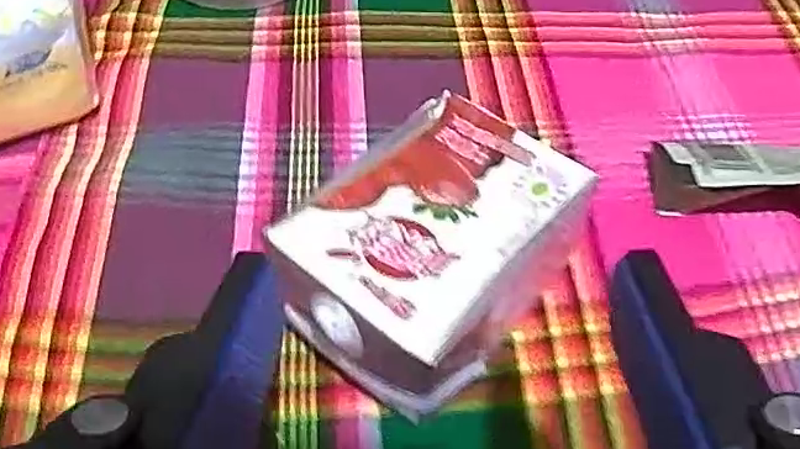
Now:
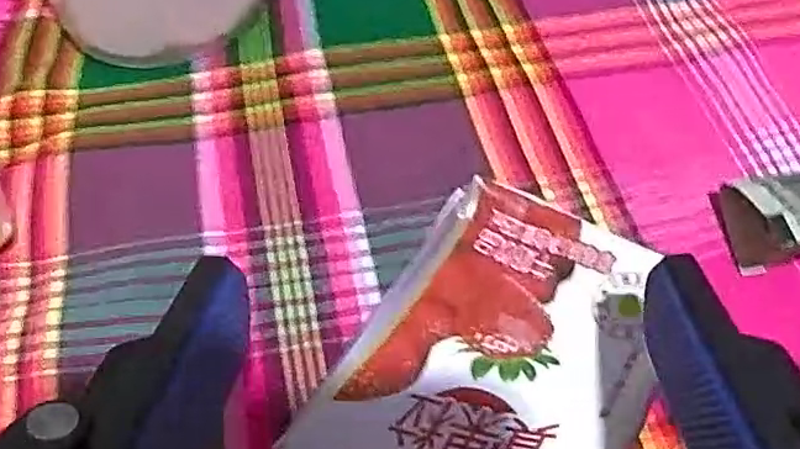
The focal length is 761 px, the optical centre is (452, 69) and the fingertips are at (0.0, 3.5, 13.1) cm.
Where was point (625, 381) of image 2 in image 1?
[524, 236]
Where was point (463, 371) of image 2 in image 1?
[406, 208]
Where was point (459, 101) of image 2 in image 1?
[458, 61]
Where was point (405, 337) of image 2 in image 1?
[371, 181]
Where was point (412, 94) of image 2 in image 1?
[422, 51]
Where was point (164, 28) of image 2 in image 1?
out of view
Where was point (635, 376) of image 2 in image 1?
[533, 235]
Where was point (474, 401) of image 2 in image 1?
[409, 227]
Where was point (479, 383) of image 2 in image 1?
[416, 217]
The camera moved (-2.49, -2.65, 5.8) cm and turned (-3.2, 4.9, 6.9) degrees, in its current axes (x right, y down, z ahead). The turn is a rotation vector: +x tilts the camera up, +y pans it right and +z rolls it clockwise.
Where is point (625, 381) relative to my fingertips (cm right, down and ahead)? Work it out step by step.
Match in image 1: (524, 236)
Lens distortion: too large to triangulate
Estimated depth ≈ 12.4 cm
Right of the camera ≈ 3.1 cm
Down from the camera ≈ 5.5 cm
Offset = (right, down, depth) - fingertips = (3.1, 5.5, 12.4) - (0.0, 3.5, 13.1) = (3.1, 2.0, -0.7) cm
Between the fingers? maybe
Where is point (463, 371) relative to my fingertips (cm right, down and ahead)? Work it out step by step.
Match in image 1: (406, 208)
Lens distortion: too large to triangulate
Estimated depth ≈ 12.4 cm
Right of the camera ≈ 0.2 cm
Down from the camera ≈ 5.2 cm
Offset = (right, down, depth) - fingertips = (0.2, 5.2, 12.4) - (0.0, 3.5, 13.1) = (0.2, 1.7, -0.7) cm
Between the fingers? maybe
